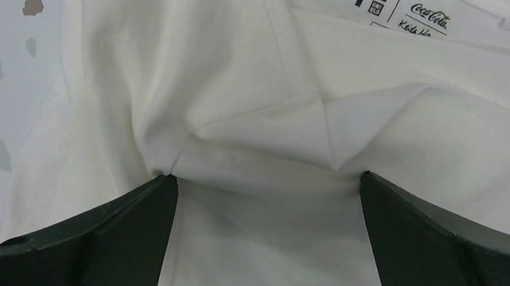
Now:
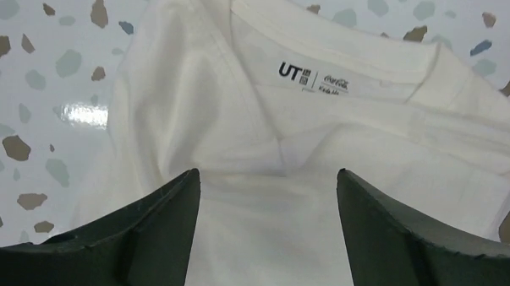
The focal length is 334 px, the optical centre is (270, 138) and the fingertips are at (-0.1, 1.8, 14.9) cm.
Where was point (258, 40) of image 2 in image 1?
out of view
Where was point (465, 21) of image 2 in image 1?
out of view
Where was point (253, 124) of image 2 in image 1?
[286, 75]
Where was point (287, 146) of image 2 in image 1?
[338, 113]
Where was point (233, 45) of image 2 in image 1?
out of view
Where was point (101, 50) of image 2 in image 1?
out of view
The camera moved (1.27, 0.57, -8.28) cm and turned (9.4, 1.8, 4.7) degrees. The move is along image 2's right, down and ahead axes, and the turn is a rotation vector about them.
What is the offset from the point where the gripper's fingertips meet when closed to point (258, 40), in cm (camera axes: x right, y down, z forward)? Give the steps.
Match in image 1: out of view, so can't triangulate
Estimated depth ≈ 22.6 cm
Right of the camera = (x − centre x) × depth ÷ focal length = (258 − 270) × 22.6 ÷ 334 = -0.8 cm
Down from the camera = (y − centre y) × depth ÷ focal length = (40 − 138) × 22.6 ÷ 334 = -6.6 cm
From the fingertips = (right, down, depth) − fingertips = (-0.8, -6.6, 22.6) − (-0.1, 1.8, 14.9) = (-0.7, -8.4, 7.7) cm
Is that point where the fingertips would close? no
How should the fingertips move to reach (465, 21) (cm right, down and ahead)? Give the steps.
Match in image 1: out of view, so can't triangulate
Estimated depth ≈ 22.6 cm
Right of the camera ≈ 13.4 cm
Down from the camera ≈ -8.1 cm
From the fingertips = (right, down, depth) − fingertips = (13.4, -8.1, 22.6) − (-0.1, 1.8, 14.9) = (13.5, -9.9, 7.7) cm
Is that point where the fingertips would close? no
